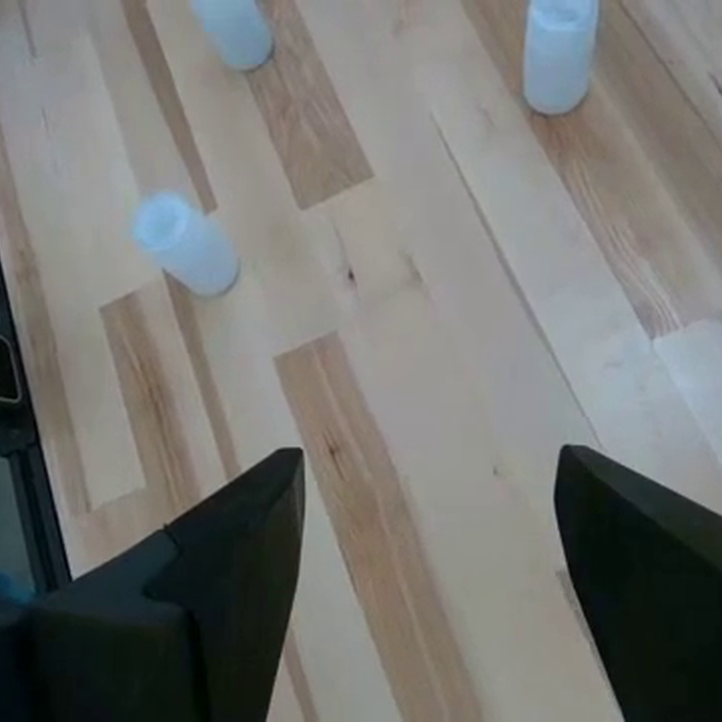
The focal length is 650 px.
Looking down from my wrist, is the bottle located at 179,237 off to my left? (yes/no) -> yes
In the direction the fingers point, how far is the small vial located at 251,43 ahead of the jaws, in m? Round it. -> 0.33 meters
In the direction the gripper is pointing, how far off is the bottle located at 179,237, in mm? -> 217 millimeters
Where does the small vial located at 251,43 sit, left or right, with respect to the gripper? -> left
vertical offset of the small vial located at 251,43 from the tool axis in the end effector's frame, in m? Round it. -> up by 0.10 meters
